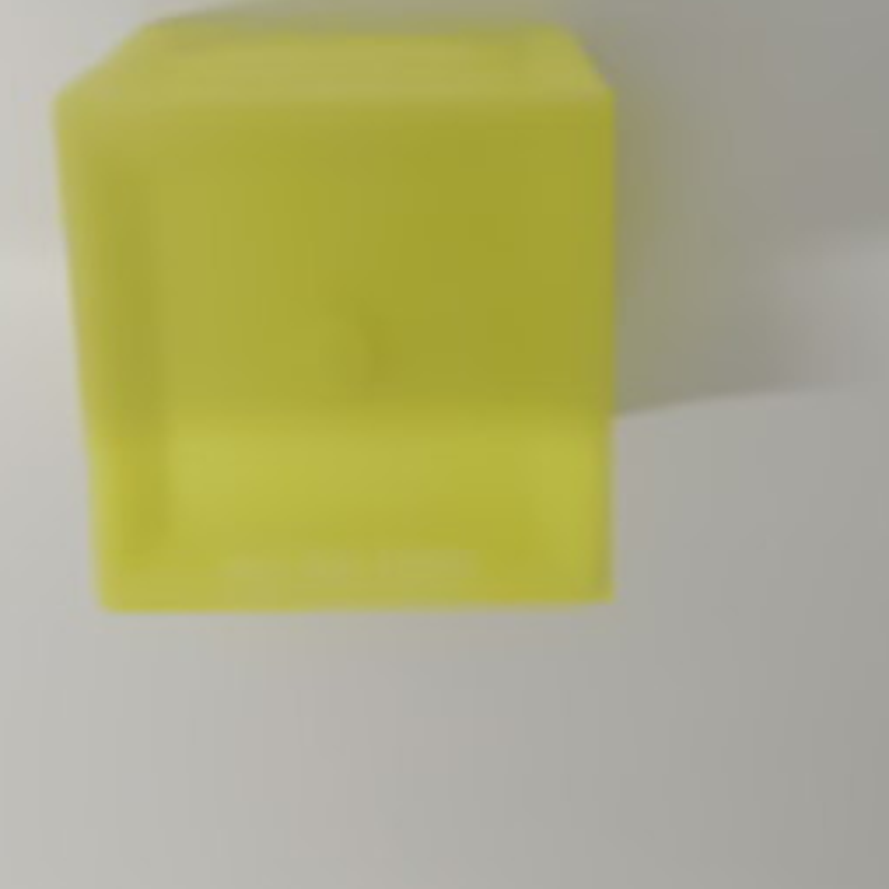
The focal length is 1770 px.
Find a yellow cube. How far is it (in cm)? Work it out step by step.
Pixel: (337, 232)
Endpoints: (78, 315), (610, 315)
Size in pixels = 610 - 78 = 532 px
Physical size ≈ 5.3 cm
Distance from the camera = focal length × physical size / size in pixels = 1770 × 5.3 / 532 = 17.6 cm
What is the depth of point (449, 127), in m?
0.17
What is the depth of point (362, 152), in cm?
17.1
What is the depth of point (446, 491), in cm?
18.1
